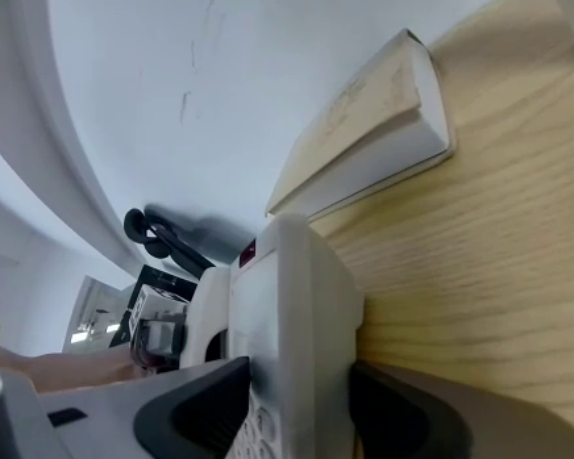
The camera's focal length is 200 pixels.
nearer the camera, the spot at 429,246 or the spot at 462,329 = spot at 462,329
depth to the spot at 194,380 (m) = 0.057
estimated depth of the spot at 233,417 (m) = 0.065
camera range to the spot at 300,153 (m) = 0.242
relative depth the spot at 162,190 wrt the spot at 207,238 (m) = -0.254
